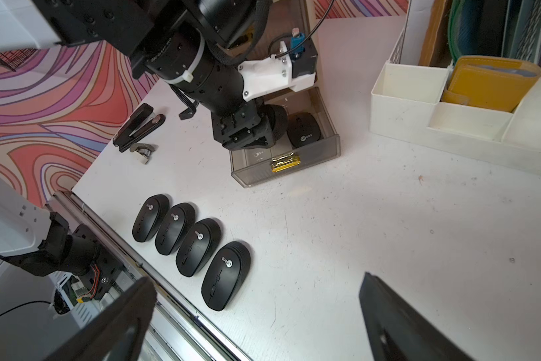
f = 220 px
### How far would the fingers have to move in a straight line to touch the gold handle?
About 30.5 cm

